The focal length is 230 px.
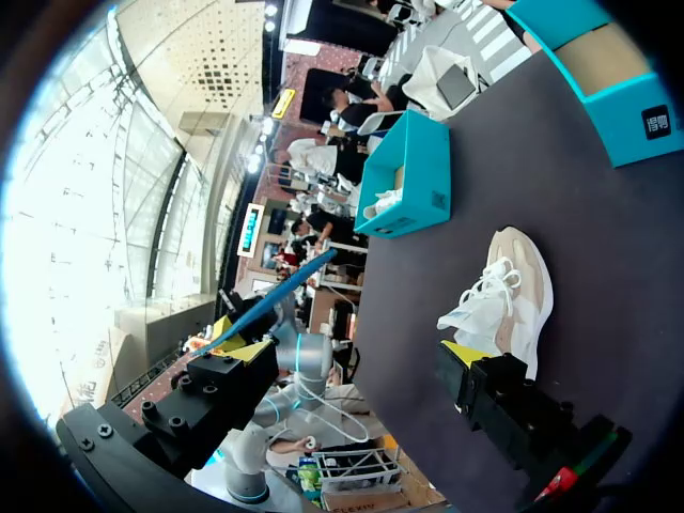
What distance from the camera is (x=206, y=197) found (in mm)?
5259

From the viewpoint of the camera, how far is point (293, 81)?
465.4cm

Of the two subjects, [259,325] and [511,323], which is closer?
[511,323]

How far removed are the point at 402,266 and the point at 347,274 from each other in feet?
7.80

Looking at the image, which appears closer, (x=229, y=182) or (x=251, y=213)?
(x=229, y=182)

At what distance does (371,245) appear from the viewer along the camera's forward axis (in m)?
1.04

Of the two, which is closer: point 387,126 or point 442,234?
point 442,234

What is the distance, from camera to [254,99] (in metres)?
4.72

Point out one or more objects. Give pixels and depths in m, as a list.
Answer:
- shoe (504, 286): 0.239 m

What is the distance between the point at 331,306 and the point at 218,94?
20.673ft

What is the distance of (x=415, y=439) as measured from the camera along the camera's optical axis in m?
0.44

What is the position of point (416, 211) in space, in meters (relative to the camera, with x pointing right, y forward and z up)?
(0.139, 0.509, 0.123)

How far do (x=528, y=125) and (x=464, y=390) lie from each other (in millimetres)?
469

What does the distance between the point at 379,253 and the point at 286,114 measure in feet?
21.19

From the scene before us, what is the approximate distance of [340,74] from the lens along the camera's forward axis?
4.46 metres

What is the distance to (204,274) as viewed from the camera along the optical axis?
5.96m

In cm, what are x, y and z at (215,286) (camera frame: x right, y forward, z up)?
(-468.2, 633.3, -78.9)

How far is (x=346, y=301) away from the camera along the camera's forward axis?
2.82 metres
